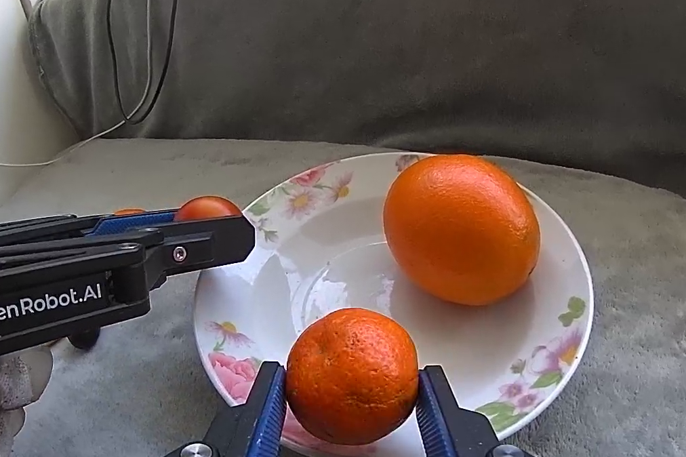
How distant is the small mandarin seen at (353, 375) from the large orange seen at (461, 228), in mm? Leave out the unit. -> 82
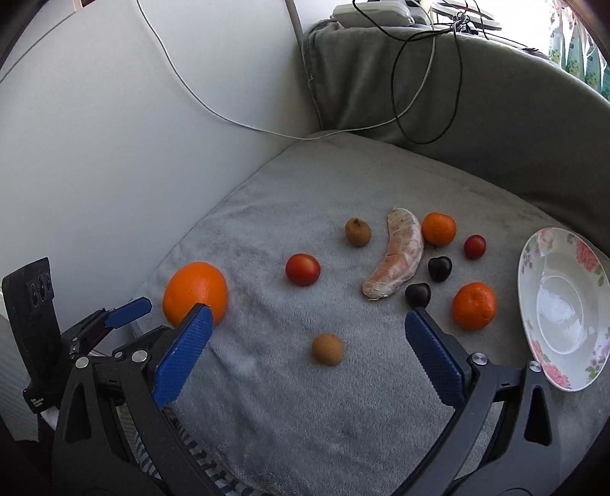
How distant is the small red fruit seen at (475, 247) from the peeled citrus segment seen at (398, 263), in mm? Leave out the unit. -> 86
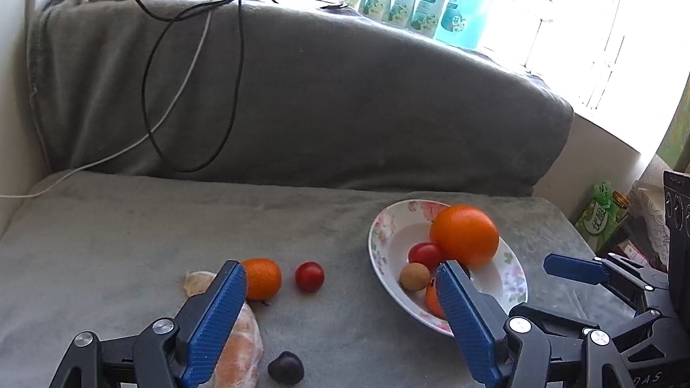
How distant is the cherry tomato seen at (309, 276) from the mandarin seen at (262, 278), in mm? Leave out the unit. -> 41
